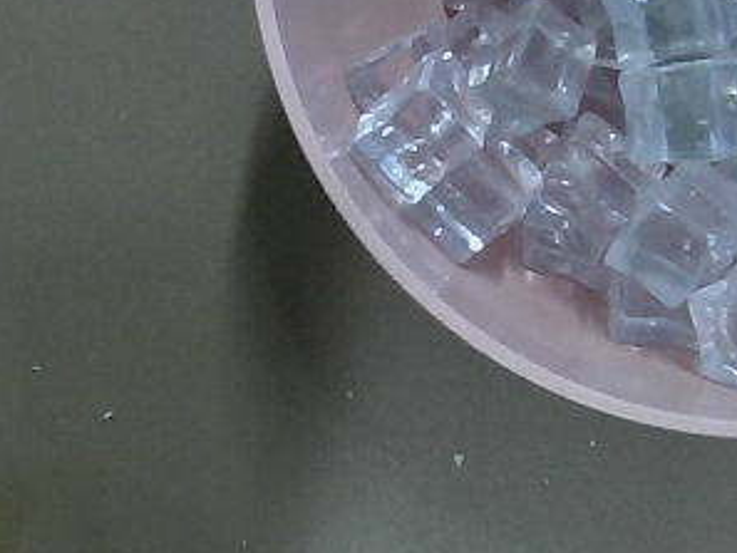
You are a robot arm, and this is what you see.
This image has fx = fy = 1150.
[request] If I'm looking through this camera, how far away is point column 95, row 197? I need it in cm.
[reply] Looks like 32.3 cm.
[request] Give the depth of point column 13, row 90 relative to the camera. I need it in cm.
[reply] The depth is 32.3 cm.
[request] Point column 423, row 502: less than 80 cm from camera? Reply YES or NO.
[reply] YES.
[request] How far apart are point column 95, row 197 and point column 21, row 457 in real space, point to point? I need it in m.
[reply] Best guess: 0.077 m.
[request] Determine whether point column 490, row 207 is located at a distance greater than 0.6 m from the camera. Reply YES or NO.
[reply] NO.
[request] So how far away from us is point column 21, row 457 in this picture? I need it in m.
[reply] It's about 0.326 m away.
